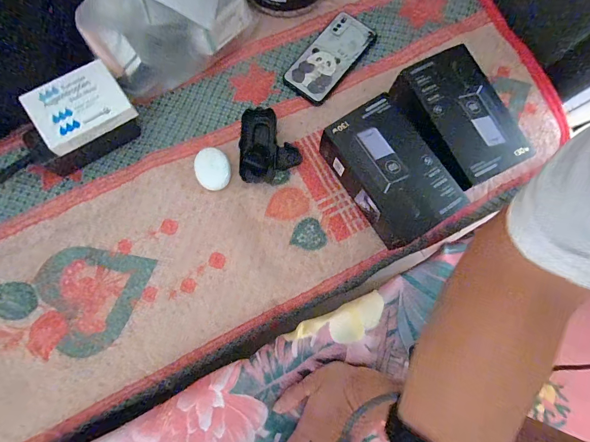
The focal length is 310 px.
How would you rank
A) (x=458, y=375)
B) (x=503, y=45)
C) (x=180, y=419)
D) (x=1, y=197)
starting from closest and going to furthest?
(x=458, y=375), (x=180, y=419), (x=1, y=197), (x=503, y=45)

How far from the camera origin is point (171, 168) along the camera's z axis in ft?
1.45

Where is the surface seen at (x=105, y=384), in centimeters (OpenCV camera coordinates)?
(-24.0, 20.7, 39.4)

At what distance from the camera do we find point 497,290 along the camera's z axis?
0.24m

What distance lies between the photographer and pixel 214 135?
1.549 feet

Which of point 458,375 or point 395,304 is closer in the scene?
point 458,375

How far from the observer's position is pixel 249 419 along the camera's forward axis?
1.222 ft

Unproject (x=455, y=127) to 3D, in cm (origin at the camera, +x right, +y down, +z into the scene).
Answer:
(20.8, -12.1, 40.4)

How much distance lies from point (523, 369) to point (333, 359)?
0.23m

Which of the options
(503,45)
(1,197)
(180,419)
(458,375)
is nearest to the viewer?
(458,375)

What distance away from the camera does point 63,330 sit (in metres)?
0.39

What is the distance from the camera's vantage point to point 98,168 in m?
0.45

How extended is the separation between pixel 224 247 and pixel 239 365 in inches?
6.00

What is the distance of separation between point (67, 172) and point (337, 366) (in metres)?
0.46

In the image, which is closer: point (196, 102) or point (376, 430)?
point (376, 430)

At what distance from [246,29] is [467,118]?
355mm

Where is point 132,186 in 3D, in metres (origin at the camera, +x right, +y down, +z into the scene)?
(-0.228, -0.049, 0.436)

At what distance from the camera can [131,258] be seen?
1.356 feet

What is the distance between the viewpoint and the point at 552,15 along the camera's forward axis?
482 mm

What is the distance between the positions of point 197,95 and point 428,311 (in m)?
0.46

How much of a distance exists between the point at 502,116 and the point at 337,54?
26.1cm

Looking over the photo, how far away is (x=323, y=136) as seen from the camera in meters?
0.41
